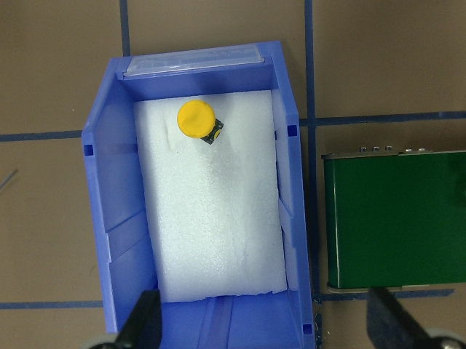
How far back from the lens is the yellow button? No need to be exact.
34 centimetres
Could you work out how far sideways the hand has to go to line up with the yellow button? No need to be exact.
left 5 centimetres
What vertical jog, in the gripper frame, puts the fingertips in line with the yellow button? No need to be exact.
up 10 centimetres
